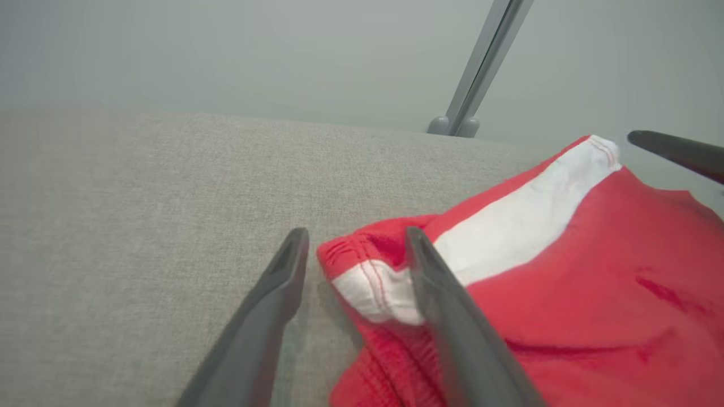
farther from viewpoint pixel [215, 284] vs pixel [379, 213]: pixel [379, 213]
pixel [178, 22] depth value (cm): 34.6
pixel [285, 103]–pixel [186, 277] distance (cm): 42.1
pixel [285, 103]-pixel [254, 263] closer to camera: pixel [254, 263]
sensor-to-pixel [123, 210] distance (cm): 14.1
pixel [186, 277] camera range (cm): 12.3
